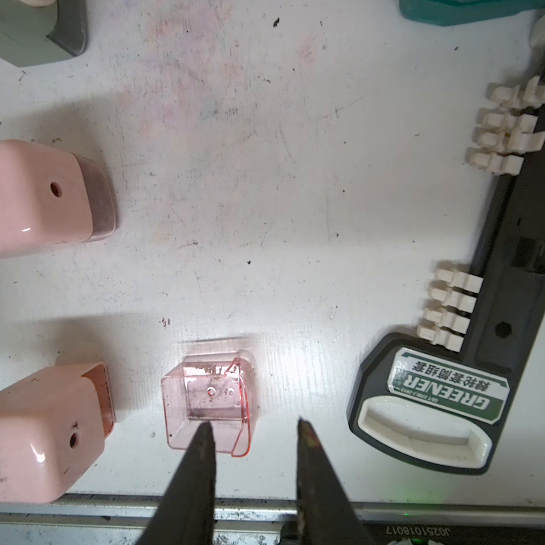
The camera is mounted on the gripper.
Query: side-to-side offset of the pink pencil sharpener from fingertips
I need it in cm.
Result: Close to 12.7 centimetres to the left.
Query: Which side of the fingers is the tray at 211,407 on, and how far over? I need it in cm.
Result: It comes to 3.1 centimetres to the left.
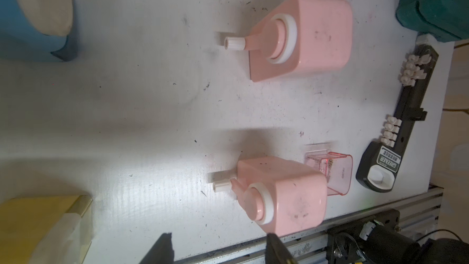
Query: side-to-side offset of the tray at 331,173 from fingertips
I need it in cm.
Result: Close to 16.8 centimetres to the right.
